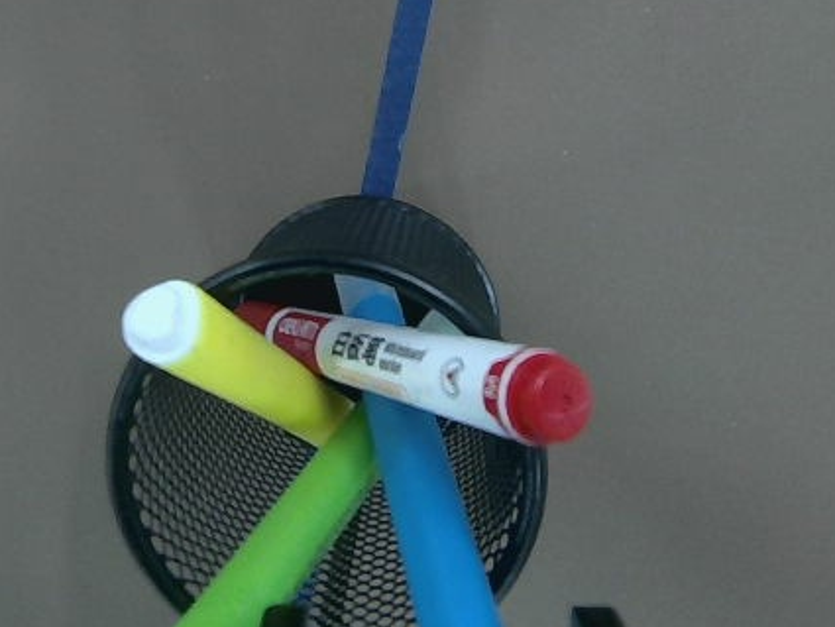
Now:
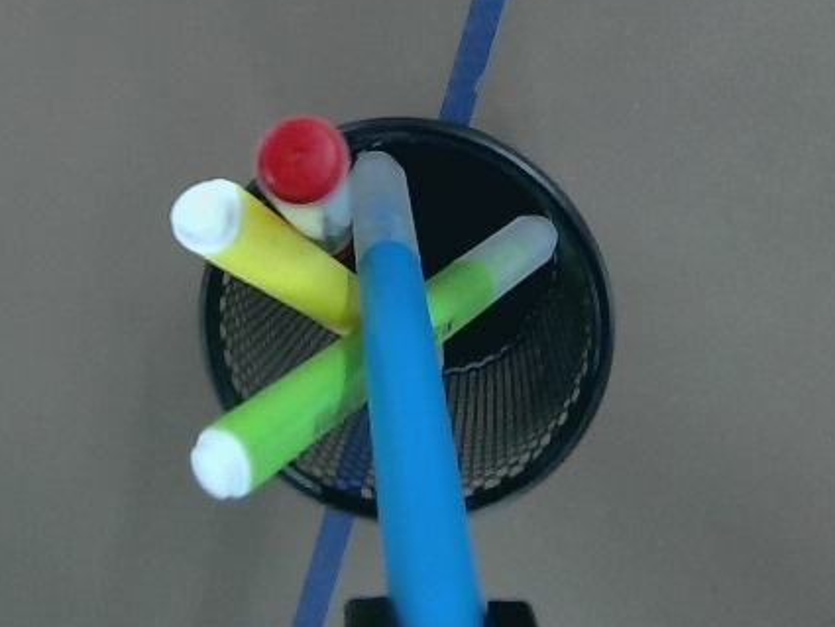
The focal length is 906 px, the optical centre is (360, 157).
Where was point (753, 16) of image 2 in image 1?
[679, 52]
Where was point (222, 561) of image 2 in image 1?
out of view
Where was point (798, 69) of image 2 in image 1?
[729, 104]
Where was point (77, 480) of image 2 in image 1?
[20, 584]
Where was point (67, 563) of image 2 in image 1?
out of view
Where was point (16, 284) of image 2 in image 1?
out of view
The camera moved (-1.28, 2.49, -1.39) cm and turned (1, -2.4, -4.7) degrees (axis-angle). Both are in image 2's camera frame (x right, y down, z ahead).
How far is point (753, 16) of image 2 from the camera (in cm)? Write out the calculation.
Match in image 1: (679, 52)
Lens distortion: small
With the camera's turn undone = (679, 52) rotated by (-1, 2.4, 4.7) degrees = (729, 95)
Parallax in y = 95 - 16 = 79 px
Pixels from centre = 95 - 157 = -62 px
Depth = (focal length × move down - pixels from centre × move ahead) / parallax = (906 × 2.49 - (-62) × (-1.39)) / 79 = (2255.94 - 86.18) / 79 = 2169.76 / 79 = 27.5 cm
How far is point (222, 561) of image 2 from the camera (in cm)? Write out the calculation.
Match in image 1: out of view, so can't triangulate
Depth by eye ≈ 31.0 cm
